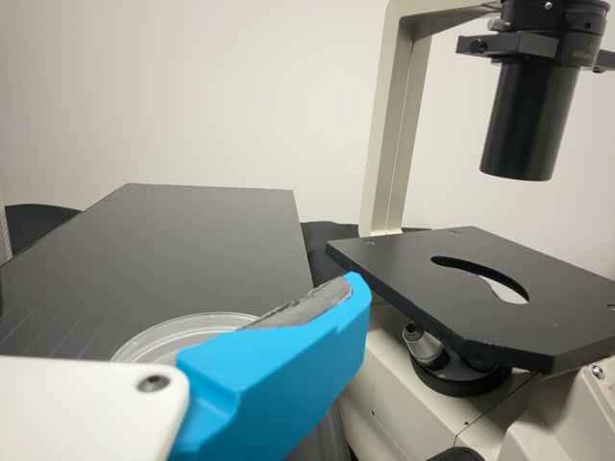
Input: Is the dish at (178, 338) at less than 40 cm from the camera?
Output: Yes.
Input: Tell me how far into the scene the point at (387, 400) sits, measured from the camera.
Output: 33.6 cm.
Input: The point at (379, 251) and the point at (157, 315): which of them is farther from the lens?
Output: The point at (379, 251).
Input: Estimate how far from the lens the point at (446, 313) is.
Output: 24.8 cm.
